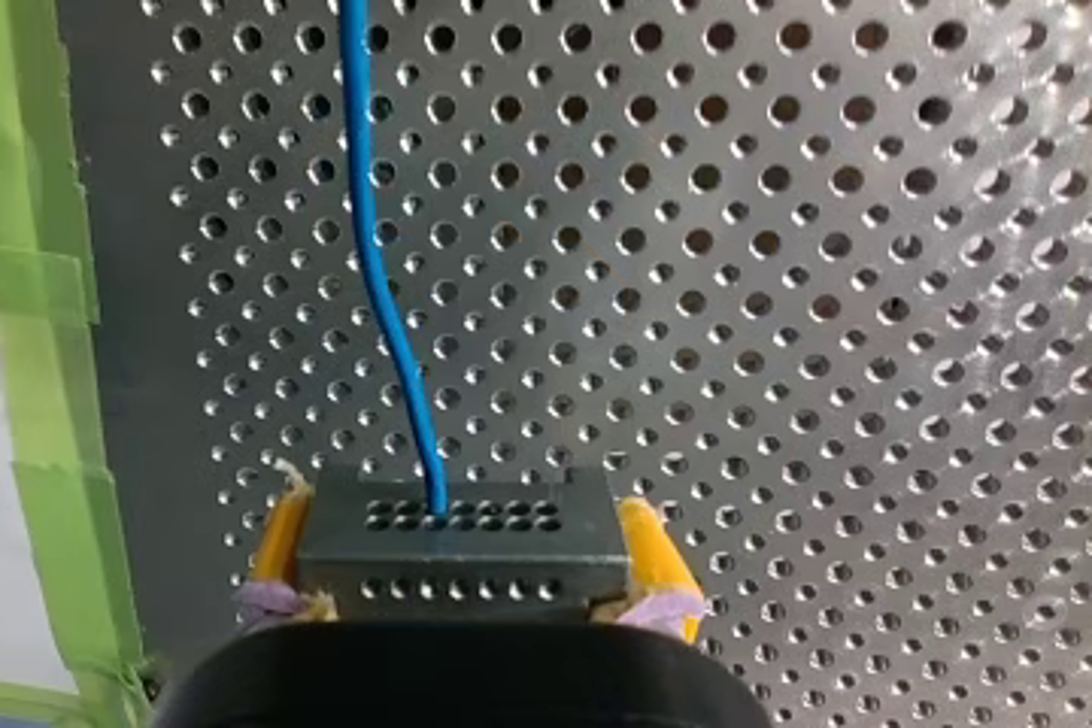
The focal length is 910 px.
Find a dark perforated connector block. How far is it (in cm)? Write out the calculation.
Position in the image: (523, 556)
Edges: (304, 542), (623, 542)
Apparent size = 623 - 304 = 319 px
True size ≈ 4.3 cm
Distance = focal length × true size / apparent size = 910 × 4.3 / 319 = 12.3 cm
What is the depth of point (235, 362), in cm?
33.4
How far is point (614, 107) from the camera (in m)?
0.27
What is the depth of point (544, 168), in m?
0.28
